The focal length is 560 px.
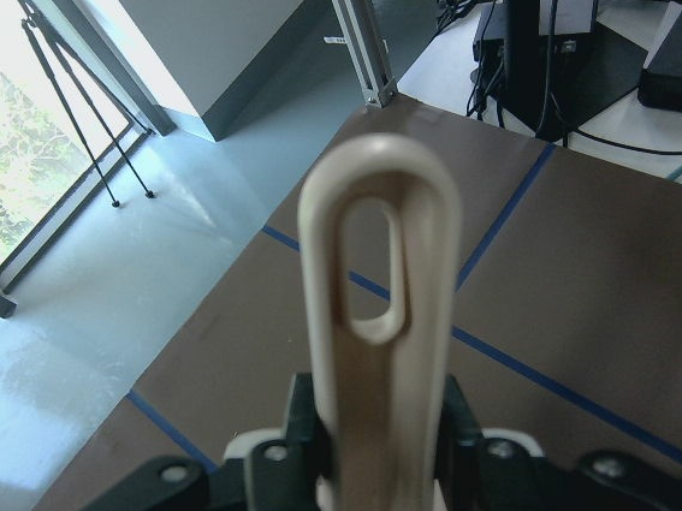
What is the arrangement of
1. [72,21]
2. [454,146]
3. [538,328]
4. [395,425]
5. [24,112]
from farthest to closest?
1. [24,112]
2. [72,21]
3. [454,146]
4. [538,328]
5. [395,425]

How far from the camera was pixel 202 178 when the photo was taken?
2146 mm

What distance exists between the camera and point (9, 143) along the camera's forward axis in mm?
2057

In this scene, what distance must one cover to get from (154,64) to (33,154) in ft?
2.18

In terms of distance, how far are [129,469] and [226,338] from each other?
0.527 feet

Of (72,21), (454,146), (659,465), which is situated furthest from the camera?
(72,21)

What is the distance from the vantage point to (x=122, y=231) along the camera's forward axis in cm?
214.3

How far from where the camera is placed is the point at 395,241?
12.8cm

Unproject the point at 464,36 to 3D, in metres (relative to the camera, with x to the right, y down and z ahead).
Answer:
(0.182, -0.321, 0.832)

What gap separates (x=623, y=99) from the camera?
68.7 centimetres

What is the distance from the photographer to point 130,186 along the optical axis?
2.25m

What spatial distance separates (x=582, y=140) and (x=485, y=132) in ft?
0.43

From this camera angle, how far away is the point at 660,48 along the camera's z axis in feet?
2.14

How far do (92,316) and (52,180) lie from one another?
645 millimetres

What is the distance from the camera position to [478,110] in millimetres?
743

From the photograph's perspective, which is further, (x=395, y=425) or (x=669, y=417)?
(x=669, y=417)

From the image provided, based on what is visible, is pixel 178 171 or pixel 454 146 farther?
pixel 178 171

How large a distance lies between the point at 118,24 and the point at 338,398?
1.91 metres

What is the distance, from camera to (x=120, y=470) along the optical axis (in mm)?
561

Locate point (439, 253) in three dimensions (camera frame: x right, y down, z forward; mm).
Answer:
(21, 0, 120)

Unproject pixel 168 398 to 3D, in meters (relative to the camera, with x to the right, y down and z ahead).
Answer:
(-0.180, 0.150, 0.586)

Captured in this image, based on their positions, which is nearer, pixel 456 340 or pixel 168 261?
pixel 456 340

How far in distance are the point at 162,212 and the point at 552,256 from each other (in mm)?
1818
